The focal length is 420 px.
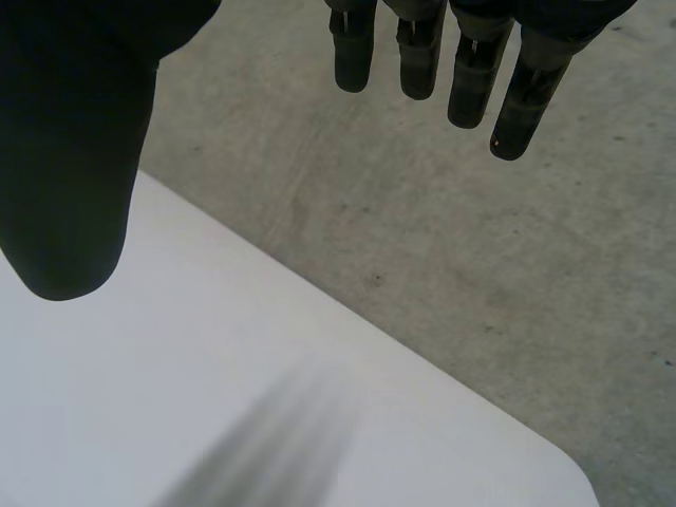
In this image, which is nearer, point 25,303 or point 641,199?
point 25,303

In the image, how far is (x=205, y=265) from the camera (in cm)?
62.6

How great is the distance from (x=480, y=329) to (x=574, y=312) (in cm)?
14.2

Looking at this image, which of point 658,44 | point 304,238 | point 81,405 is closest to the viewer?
point 81,405

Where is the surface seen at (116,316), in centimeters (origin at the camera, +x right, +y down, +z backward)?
(-22.8, 7.0, -43.5)

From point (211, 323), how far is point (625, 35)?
2.189 ft

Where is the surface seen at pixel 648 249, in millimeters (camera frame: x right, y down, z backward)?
(451, 0, -593)

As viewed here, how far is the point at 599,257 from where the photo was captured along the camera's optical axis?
61.3cm

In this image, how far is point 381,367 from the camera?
625 mm

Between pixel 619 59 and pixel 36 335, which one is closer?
pixel 36 335

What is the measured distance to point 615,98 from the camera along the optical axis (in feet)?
1.884

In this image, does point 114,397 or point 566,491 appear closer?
point 114,397

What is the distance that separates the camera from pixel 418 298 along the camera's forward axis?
709 millimetres

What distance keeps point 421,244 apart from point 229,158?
385 mm

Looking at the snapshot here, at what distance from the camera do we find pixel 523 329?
0.665 meters

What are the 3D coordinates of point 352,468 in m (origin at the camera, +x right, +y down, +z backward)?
(0.018, 0.213, -0.405)

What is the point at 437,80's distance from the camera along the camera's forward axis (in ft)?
2.097

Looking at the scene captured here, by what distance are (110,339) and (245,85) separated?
513mm

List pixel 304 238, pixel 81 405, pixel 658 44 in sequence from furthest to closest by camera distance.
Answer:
pixel 304 238 > pixel 658 44 > pixel 81 405

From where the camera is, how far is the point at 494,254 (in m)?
0.659

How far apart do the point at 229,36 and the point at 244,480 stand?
0.701m

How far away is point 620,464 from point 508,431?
194 millimetres

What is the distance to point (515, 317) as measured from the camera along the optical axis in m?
0.665
